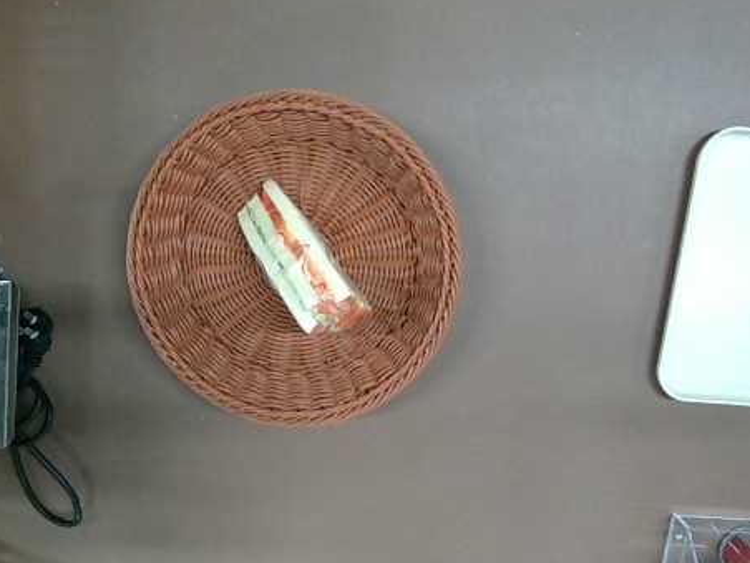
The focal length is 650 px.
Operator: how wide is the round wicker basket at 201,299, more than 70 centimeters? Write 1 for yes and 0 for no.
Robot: 0
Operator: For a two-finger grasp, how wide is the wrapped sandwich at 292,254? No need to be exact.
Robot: 5 centimeters
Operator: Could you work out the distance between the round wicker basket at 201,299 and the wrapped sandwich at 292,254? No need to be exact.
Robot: 13 centimeters
